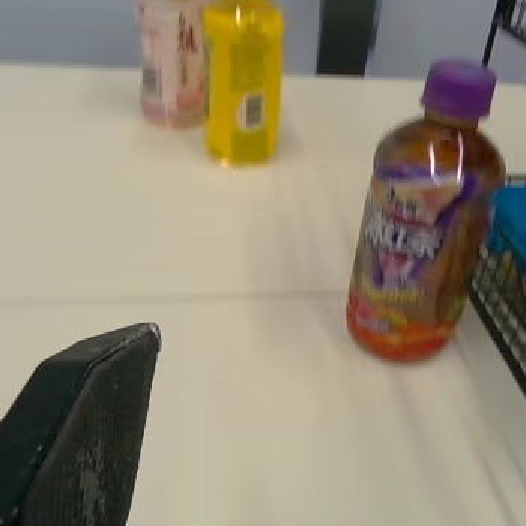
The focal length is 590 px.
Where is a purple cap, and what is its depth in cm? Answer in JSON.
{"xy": [459, 87], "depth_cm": 24.6}
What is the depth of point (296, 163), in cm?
49.9
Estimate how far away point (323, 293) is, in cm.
36.6
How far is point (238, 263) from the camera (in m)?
0.385
